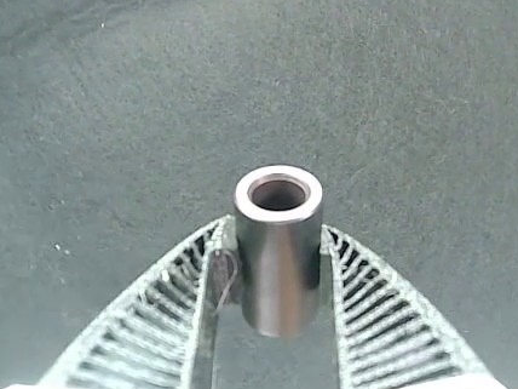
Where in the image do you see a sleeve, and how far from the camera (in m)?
(277, 269), 0.121 meters
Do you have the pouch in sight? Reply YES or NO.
NO
